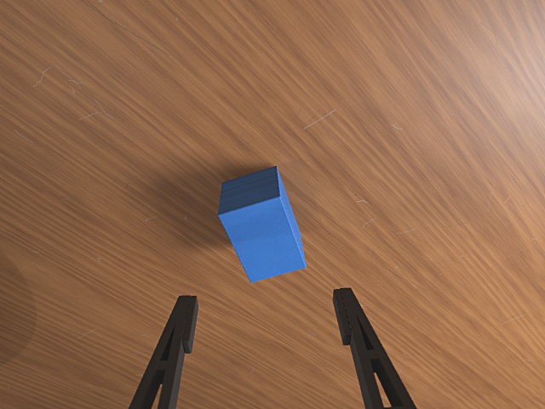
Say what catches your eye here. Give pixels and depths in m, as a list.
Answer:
- block (261,224): 0.165 m

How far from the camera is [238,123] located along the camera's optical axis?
0.17 m

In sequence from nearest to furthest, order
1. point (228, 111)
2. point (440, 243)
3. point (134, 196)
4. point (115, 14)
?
1. point (115, 14)
2. point (228, 111)
3. point (134, 196)
4. point (440, 243)

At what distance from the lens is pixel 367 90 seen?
0.17m

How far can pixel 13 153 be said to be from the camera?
17.4 centimetres

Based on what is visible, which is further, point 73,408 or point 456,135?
point 73,408

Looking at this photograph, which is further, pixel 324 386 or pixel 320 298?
pixel 324 386

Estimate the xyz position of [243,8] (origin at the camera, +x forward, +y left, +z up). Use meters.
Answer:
(0.147, 0.011, 0.074)

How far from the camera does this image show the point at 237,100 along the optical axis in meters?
0.17

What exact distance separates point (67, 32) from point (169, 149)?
0.192 ft

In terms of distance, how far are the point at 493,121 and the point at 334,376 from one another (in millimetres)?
194

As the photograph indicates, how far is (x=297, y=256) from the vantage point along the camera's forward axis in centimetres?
17.6

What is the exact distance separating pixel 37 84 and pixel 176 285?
121mm

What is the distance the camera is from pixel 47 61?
0.15 meters

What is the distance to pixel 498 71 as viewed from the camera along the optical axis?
0.16 meters

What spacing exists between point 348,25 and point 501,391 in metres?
0.29

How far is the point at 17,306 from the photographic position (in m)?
0.22

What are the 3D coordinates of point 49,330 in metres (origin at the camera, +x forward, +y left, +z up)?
(0.235, 0.135, -0.076)
